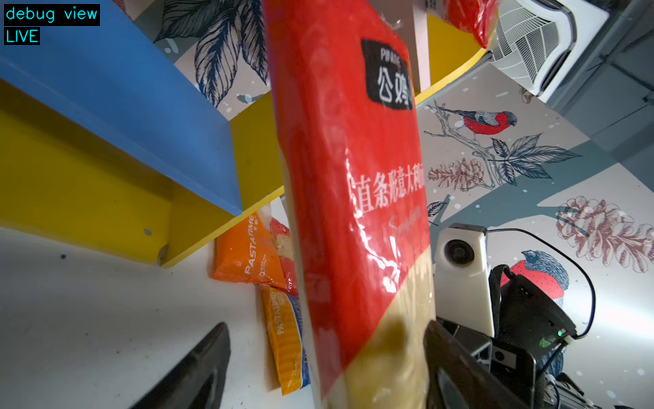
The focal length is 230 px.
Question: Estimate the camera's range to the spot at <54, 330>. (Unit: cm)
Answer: roughly 20.1 cm

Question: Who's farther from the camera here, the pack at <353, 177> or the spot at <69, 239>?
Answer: the spot at <69, 239>

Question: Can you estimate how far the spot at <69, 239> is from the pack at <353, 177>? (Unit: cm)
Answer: roughly 31.9 cm

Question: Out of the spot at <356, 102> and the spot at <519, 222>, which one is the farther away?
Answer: the spot at <519, 222>

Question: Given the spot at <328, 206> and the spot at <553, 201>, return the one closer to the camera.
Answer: the spot at <328, 206>

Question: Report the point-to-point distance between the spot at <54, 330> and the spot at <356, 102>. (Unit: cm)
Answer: roughly 30.9 cm

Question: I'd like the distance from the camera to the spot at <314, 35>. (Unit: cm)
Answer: roughly 7.2 cm

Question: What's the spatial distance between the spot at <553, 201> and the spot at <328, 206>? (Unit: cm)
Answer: roughly 87.6 cm

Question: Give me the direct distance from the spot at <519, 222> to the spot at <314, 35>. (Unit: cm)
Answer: roughly 83.8 cm

